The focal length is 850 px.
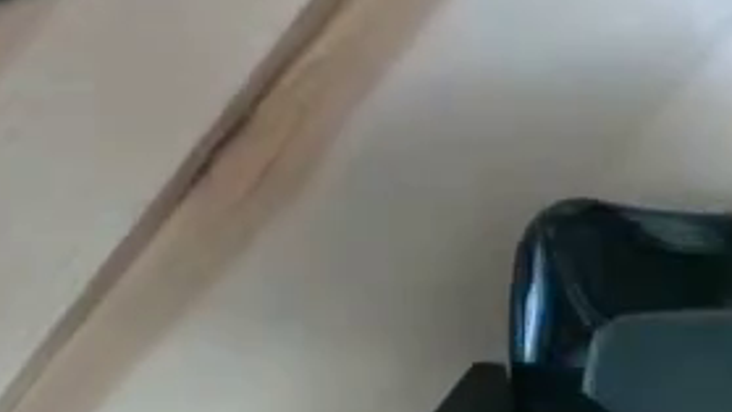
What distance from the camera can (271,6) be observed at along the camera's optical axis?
0.304 ft

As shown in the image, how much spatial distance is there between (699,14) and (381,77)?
0.133ft

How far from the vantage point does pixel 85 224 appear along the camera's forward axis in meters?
0.099

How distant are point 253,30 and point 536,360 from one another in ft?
0.178

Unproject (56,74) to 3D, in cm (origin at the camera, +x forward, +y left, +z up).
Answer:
(9.1, 3.2, 1.3)

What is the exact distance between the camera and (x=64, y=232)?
0.099m

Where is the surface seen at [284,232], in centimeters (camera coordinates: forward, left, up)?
(10.4, 1.0, -0.3)

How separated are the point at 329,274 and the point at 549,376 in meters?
0.030

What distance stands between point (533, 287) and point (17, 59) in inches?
2.58

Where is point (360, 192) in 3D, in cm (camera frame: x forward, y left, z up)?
(10.4, 0.0, 0.1)

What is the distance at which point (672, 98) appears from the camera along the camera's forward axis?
0.351ft

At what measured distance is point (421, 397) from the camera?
0.393 ft

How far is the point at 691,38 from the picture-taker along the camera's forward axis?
10.4cm

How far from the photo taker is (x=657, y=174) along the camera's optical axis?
11.2 centimetres

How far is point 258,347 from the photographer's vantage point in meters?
0.110

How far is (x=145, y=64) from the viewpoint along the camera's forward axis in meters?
0.093
